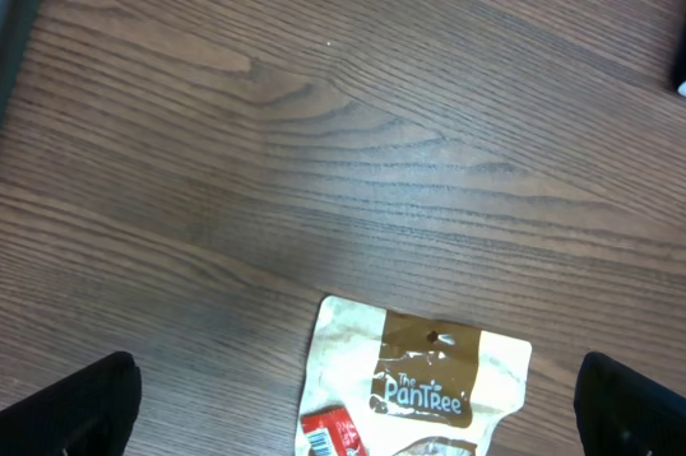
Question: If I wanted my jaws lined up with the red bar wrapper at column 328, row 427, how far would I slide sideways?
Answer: 1.5 cm to the left

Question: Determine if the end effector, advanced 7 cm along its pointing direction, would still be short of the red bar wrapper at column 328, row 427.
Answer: yes

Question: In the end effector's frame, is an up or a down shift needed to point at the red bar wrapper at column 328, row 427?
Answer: down

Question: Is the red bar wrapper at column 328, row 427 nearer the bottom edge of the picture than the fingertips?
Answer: yes

